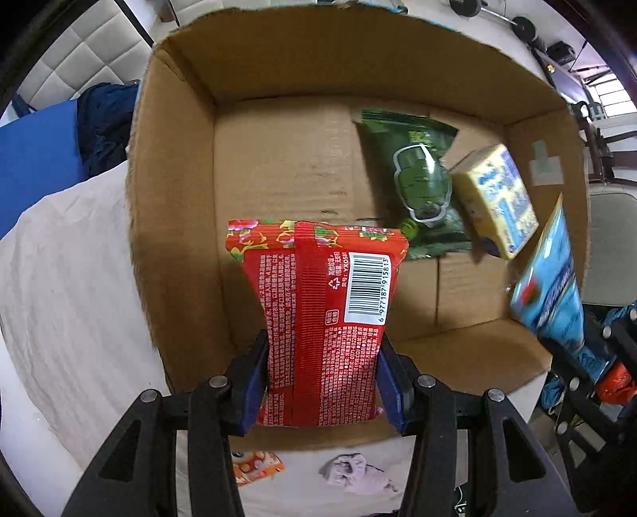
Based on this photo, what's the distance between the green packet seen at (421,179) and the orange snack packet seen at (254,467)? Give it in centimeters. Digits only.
35.9
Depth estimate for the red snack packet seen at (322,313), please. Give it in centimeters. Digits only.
9.4
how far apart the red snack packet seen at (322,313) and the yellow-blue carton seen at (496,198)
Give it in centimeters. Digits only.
17.0
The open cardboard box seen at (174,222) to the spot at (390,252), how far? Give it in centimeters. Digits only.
12.6
